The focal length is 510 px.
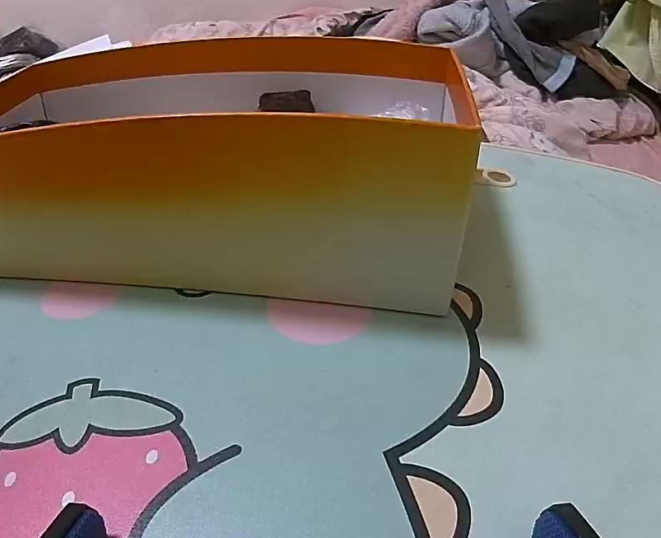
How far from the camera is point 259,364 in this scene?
15.7 centimetres

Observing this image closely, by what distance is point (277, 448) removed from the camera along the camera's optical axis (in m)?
0.132

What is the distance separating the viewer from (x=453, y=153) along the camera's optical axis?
138mm

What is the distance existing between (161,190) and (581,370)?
0.152 metres

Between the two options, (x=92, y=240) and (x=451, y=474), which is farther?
(x=92, y=240)

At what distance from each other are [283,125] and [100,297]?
0.102 m

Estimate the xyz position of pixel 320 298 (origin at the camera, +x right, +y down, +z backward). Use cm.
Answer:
(-0.3, 1.0, -18.0)

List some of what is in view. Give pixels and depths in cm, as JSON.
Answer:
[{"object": "box", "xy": [188, 208], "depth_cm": 16.2}, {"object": "table", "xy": [566, 349], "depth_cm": 16.2}]

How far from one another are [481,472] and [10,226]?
193mm

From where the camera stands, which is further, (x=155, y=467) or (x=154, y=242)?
(x=154, y=242)

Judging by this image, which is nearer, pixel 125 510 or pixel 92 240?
pixel 125 510

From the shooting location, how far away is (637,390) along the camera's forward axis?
147mm

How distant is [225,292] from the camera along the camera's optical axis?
18.5 centimetres

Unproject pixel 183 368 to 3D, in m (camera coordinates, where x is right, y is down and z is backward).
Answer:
(-0.047, 0.031, -0.155)

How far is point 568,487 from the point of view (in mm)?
121

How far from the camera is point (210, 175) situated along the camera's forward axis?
15.2 centimetres

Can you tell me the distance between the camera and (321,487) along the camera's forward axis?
0.122 metres

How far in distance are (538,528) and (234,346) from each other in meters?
0.109
